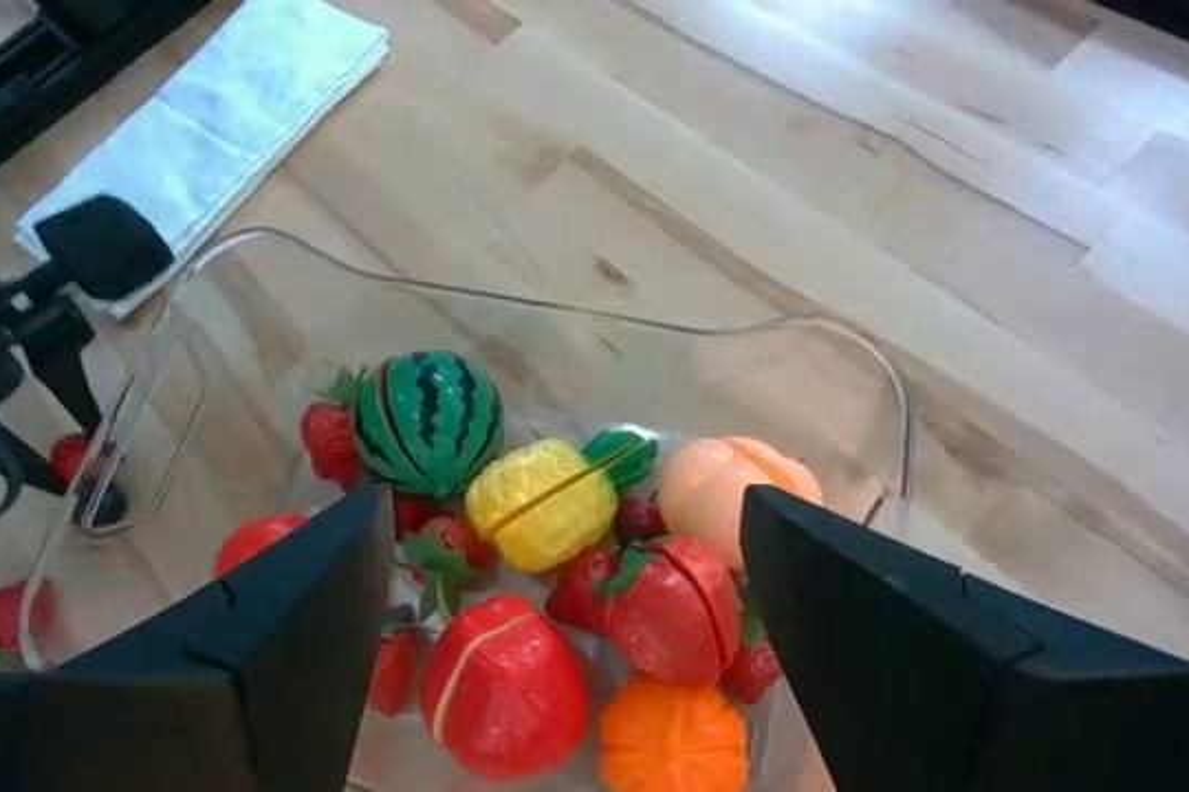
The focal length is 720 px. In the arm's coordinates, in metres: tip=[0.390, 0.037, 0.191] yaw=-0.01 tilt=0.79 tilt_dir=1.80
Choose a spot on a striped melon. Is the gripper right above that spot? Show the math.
Striped melon: pixel (428, 419)
Where the gripper would land: (650, 616)
Offset right in the image: about -0.080 m
Offset up in the image: about 0.074 m
Image right, in the arm's axes = (cos(yaw), sin(yaw)) = (cos(-0.01), sin(-0.01)) = (1.000, -0.010)
Image up, in the arm's axes = (-sin(yaw), cos(yaw)) = (0.010, 1.000)
Move = offset right * image right + offset up * image up = -0.080 * (1.000, -0.010) + 0.074 * (0.010, 1.000) = (-0.079, 0.075) m
Target = tip + move = (0.390, 0.037) + (-0.079, 0.075) = (0.311, 0.112) m
Length of the move = sqrt((-0.079)^2 + 0.075^2) = 0.109 m
Lined up (within 0.02 m)? 0.109 >= 0.02, so no
